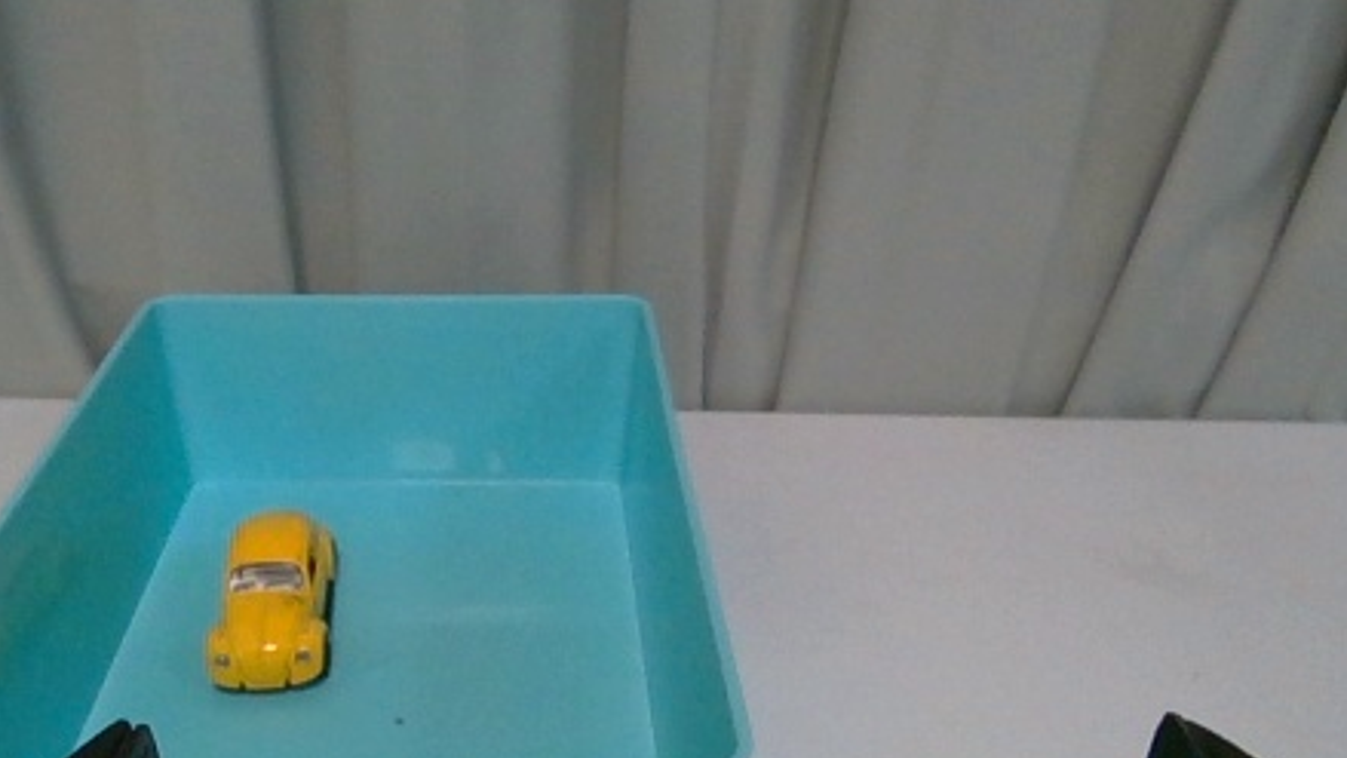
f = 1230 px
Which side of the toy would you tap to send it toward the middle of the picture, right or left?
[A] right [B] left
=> [B] left
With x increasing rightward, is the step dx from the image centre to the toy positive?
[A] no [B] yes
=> [A] no
